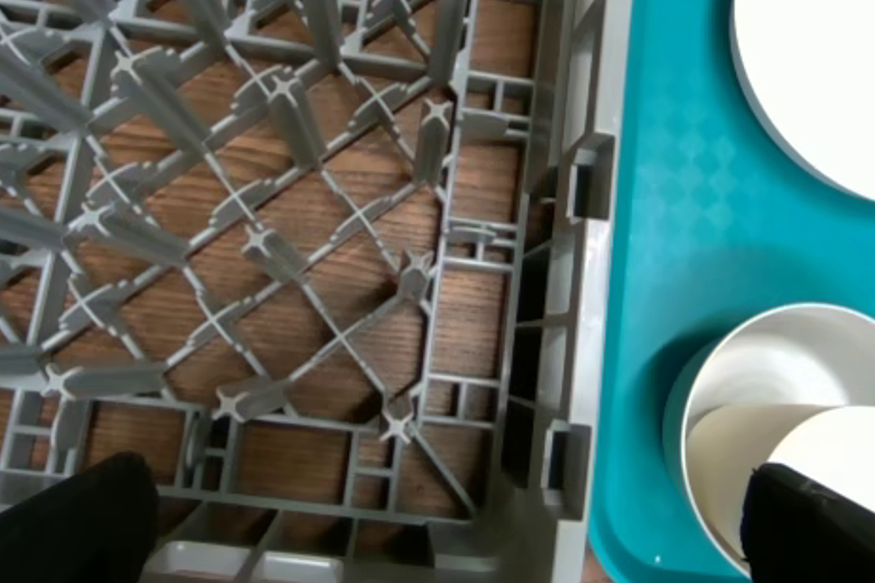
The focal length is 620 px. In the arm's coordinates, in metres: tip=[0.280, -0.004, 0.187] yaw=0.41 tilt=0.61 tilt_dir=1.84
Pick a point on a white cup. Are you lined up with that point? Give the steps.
White cup: pixel (860, 449)
Where the gripper would land if it went straight down: (409, 405)
Gap right in the image: about 0.151 m
Gap up in the image: about -0.009 m
Image right, in the arm's axes = (cos(yaw), sin(yaw)) = (cos(0.41), sin(0.41)) = (0.917, 0.399)
Image up, in the arm's axes = (-sin(yaw), cos(yaw)) = (-0.399, 0.917)
Move = gap right * image right + gap up * image up = 0.151 * (0.917, 0.399) + (-0.009) * (-0.399, 0.917) = (0.142, 0.052) m
Goal = tip + move = (0.280, -0.004) + (0.142, 0.052) = (0.422, 0.048) m
Distance to move = sqrt(0.142^2 + 0.052^2) = 0.151 m
Lined up (within 0.02 m)? 0.151 >= 0.02, so no
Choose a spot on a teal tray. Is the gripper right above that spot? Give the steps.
Teal tray: pixel (743, 240)
Where the gripper would land if it went straight down: (409, 405)
Gap right in the image: about 0.166 m
Gap up in the image: about 0.081 m
Image right, in the arm's axes = (cos(yaw), sin(yaw)) = (cos(0.41), sin(0.41)) = (0.917, 0.399)
Image up, in the arm's axes = (-sin(yaw), cos(yaw)) = (-0.399, 0.917)
Move = gap right * image right + gap up * image up = 0.166 * (0.917, 0.399) + 0.081 * (-0.399, 0.917) = (0.120, 0.141) m
Goal = tip + move = (0.280, -0.004) + (0.120, 0.141) = (0.400, 0.137) m
Distance to move = sqrt(0.120^2 + 0.141^2) = 0.185 m
Lined up (within 0.02 m)? 0.185 >= 0.02, so no
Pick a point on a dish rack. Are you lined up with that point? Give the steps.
Dish rack: pixel (35, 33)
Where the gripper would land if it went straight down: (409, 405)
Gap right in the image: about -0.170 m
Gap up in the image: about 0.160 m
Image right, in the arm's axes = (cos(yaw), sin(yaw)) = (cos(0.41), sin(0.41)) = (0.917, 0.399)
Image up, in the arm's axes = (-sin(yaw), cos(yaw)) = (-0.399, 0.917)
Move = gap right * image right + gap up * image up = -0.170 * (0.917, 0.399) + 0.160 * (-0.399, 0.917) = (-0.220, 0.079) m
Goal = tip + move = (0.280, -0.004) + (-0.220, 0.079) = (0.060, 0.075) m
Distance to move = sqrt((-0.220)^2 + 0.079^2) = 0.234 m
Lined up (within 0.02 m)? 0.234 >= 0.02, so no
